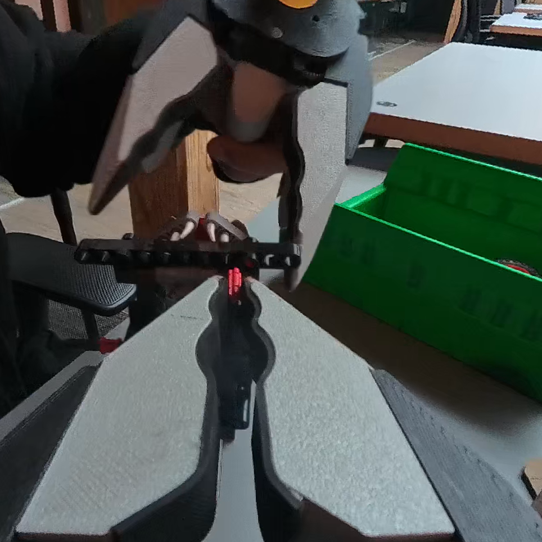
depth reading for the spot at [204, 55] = 22.0 centimeters
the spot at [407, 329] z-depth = 42.6 centimeters
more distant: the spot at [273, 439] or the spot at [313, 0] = The spot at [313, 0]
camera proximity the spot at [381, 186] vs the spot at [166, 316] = The spot at [166, 316]
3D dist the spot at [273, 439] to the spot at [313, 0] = 22.8 centimeters
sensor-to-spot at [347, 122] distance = 23.0 centimeters
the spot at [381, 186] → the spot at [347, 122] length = 38.4 centimeters
